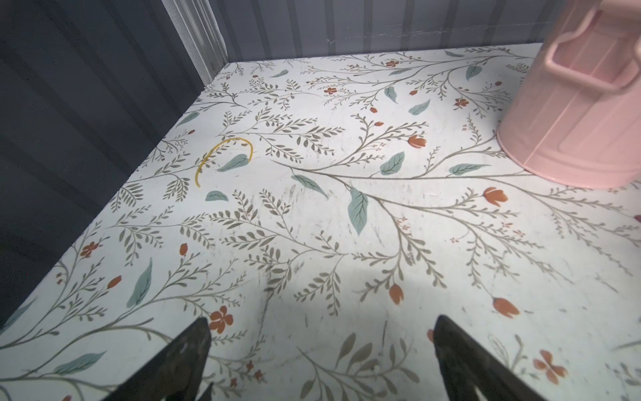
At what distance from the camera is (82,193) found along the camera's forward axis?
238mm

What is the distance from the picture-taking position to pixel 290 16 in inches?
13.67

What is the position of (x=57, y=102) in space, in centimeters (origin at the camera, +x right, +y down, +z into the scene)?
(-25.4, -8.9, 21.7)

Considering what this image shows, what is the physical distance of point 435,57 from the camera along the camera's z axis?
0.947ft

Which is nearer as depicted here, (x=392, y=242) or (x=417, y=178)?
(x=392, y=242)

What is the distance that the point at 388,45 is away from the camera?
35.1 cm

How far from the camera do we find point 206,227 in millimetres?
180

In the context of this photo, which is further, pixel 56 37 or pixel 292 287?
pixel 56 37

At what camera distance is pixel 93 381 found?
12.8cm

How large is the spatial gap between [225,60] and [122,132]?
0.708ft

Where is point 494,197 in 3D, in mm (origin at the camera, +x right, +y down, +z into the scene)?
(126, -2, 162)

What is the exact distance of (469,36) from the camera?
32.4 centimetres

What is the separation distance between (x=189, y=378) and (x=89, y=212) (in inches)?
10.45

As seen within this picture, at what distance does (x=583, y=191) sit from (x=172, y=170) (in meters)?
0.340

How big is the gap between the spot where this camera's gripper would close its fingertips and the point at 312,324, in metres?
0.040

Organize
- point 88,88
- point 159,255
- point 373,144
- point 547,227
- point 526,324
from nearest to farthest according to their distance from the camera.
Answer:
point 526,324 → point 547,227 → point 159,255 → point 373,144 → point 88,88

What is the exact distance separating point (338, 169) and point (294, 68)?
0.662ft

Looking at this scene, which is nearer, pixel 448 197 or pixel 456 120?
pixel 448 197

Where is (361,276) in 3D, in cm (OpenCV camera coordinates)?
(2.6, 4.5, 14.2)

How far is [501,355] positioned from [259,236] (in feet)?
0.507

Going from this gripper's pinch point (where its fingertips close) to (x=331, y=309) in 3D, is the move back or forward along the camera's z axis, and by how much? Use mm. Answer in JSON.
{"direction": "forward", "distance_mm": 39}

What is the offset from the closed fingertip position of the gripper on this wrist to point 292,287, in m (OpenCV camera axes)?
(-0.017, 0.001, 0.050)

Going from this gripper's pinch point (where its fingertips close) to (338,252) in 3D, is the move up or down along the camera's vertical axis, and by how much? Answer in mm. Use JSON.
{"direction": "up", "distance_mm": 18}

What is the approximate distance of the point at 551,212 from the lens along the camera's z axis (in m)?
0.151

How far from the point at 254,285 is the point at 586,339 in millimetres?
179

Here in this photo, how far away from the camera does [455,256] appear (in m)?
0.142

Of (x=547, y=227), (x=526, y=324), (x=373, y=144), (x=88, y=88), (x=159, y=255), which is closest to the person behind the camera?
(x=526, y=324)
